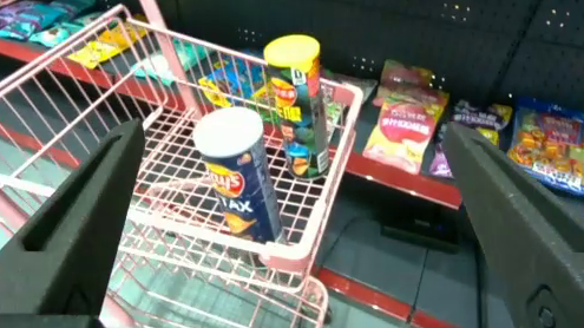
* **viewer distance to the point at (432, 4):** 31.6 inches
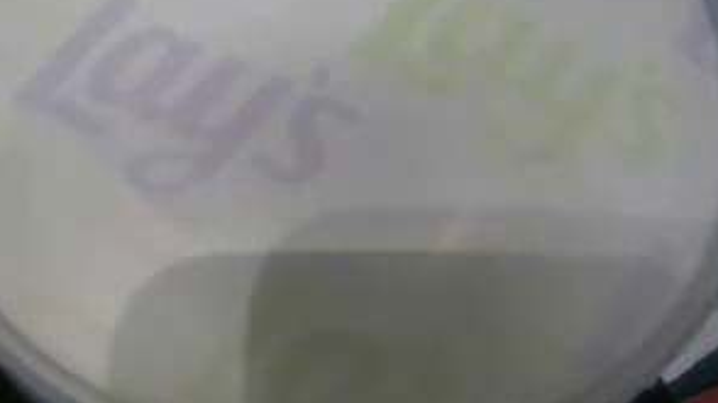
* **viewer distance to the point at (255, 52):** 2.7 inches
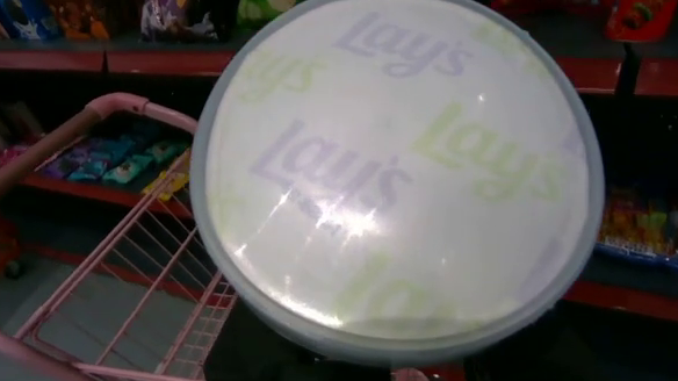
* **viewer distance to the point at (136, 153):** 53.6 inches
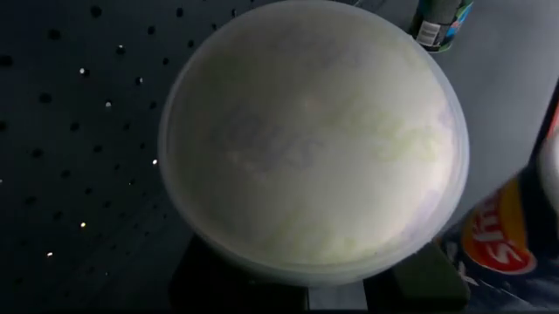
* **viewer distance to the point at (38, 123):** 6.8 inches
